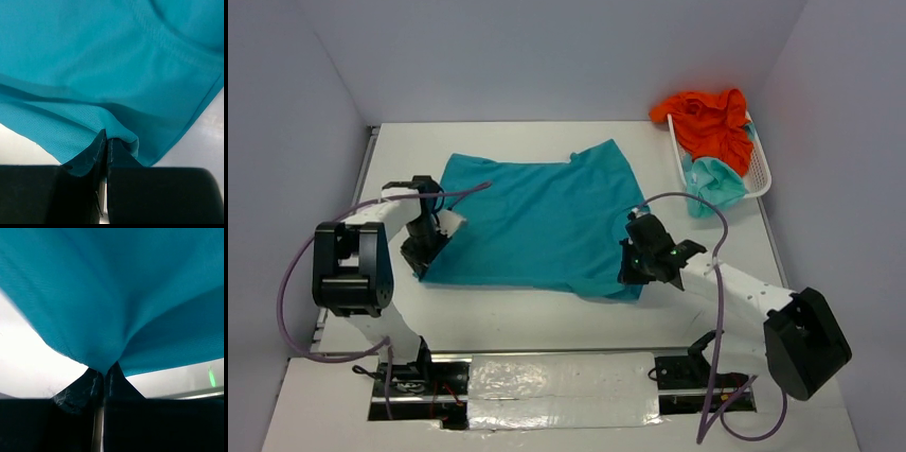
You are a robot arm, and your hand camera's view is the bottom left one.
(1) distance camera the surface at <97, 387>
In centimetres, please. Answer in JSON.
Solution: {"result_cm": 9.3}
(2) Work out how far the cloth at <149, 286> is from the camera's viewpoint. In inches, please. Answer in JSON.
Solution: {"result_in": 4.7}
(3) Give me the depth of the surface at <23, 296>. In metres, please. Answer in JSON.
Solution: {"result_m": 0.132}
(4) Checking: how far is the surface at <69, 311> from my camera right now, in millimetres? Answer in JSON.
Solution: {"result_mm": 133}
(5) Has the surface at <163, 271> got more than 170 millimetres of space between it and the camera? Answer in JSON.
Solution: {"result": false}
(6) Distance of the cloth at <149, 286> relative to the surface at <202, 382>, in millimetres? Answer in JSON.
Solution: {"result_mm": 173}
